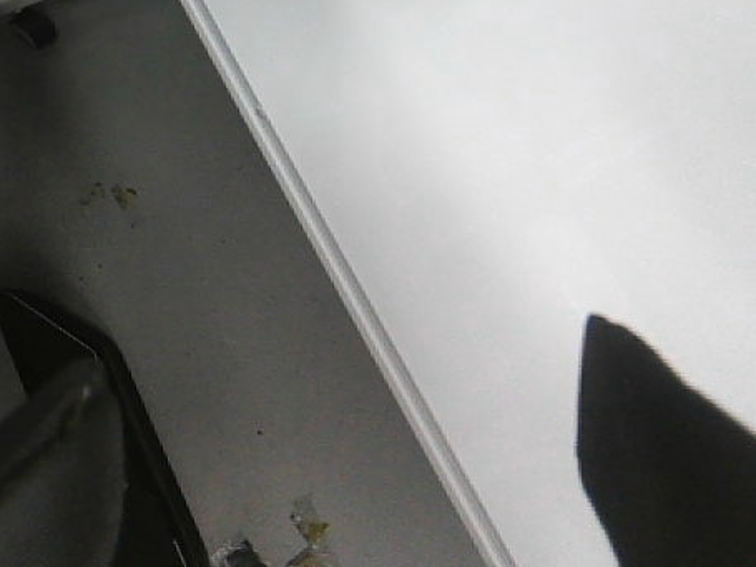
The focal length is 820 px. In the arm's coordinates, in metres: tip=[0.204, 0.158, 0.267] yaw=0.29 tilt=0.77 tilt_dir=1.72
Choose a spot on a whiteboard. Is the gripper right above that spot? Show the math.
Whiteboard: at (534, 73)
Where the gripper would land: (256, 530)
Error right in the picture ≈ 0.104 m
Error up in the picture ≈ 0.167 m
Picture right, in the arm's axes = (cos(yaw), sin(yaw)) = (cos(0.29), sin(0.29)) = (0.958, 0.286)
Picture up, in the arm's axes = (-sin(yaw), cos(yaw)) = (-0.286, 0.958)
Move = error right · picture right + error up · picture up = 0.104 · (0.958, 0.286) + 0.167 · (-0.286, 0.958) = (0.052, 0.190) m
Goal = tip + move = (0.204, 0.158) + (0.052, 0.190) = (0.256, 0.348) m
Distance to move = √(0.052² + 0.190²) = 0.197 m
Lined up (within 0.02 m)? 0.197 ≥ 0.02, so no
